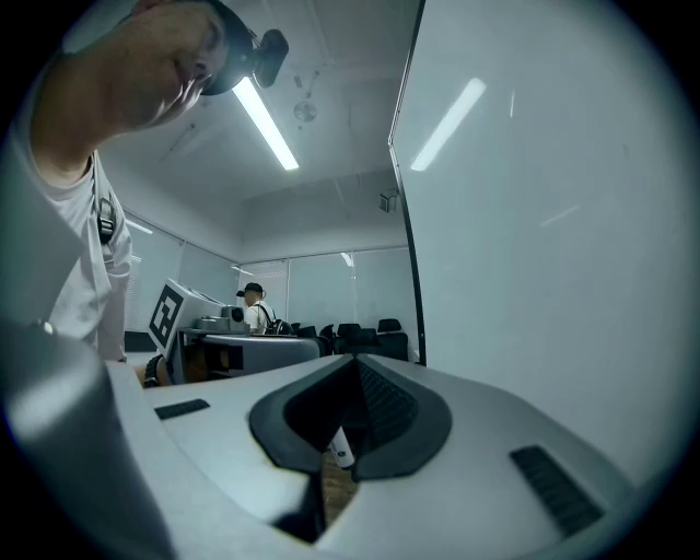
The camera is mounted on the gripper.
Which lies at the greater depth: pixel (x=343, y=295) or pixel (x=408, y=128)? Pixel (x=343, y=295), it's more distant.
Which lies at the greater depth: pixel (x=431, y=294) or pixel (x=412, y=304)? Pixel (x=412, y=304), it's more distant.
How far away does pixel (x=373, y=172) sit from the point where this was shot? 2.53 meters from the camera.
